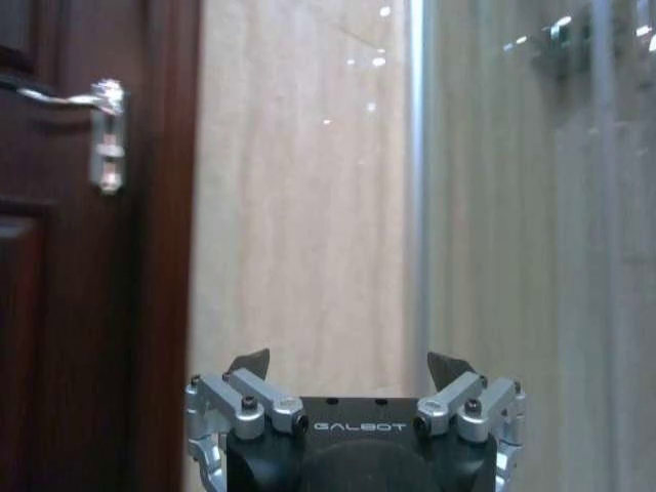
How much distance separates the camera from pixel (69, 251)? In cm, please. 55.2 cm
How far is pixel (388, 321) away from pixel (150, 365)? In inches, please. 19.6 in
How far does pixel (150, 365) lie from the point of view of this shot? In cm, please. 50.9 cm
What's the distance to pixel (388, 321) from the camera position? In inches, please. 31.1 in
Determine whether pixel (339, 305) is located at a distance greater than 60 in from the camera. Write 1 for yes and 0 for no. 0
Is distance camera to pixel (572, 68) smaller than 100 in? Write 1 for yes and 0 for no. 1
